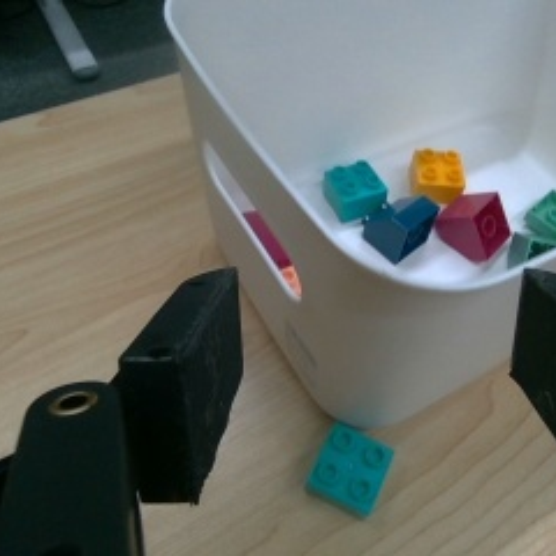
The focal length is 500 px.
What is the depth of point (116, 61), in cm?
144.1
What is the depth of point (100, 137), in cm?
35.5
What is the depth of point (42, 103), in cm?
131.5
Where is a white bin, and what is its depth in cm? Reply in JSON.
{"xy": [337, 82], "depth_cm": 29.2}
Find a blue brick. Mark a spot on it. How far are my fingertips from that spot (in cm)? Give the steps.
Where the fingertips would meet: pixel (372, 312), depth ≈ 11.4 cm
Blue brick: pixel (348, 476), depth ≈ 22.6 cm
Ahead = object depth − fingertip depth = 22.6 − 11.4 = 11.2 cm
Right of the fingertips ≈ -0.1 cm
Down from the fingertips ≈ 8.1 cm
Total distance = √(ahead² + right² + down²) = √(11.2² + (-0.1)² + 8.1²) = 13.8 cm
